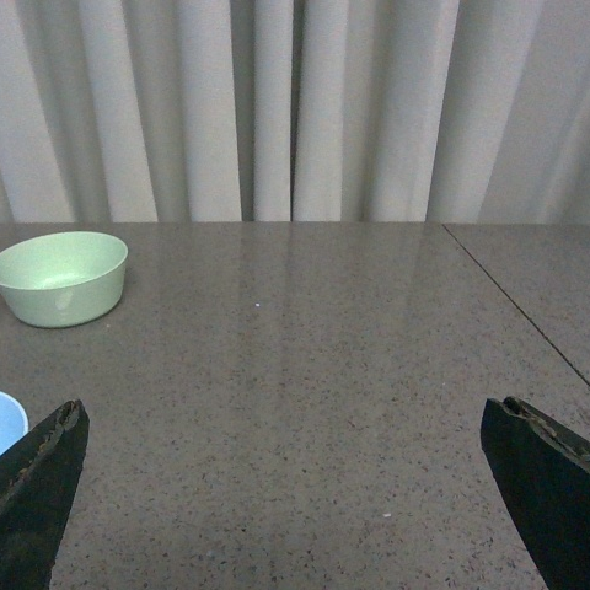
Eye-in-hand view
| gripper advance to level with the green bowl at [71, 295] | 0.26 metres |
| sideways move to the green bowl | left by 0.14 metres |
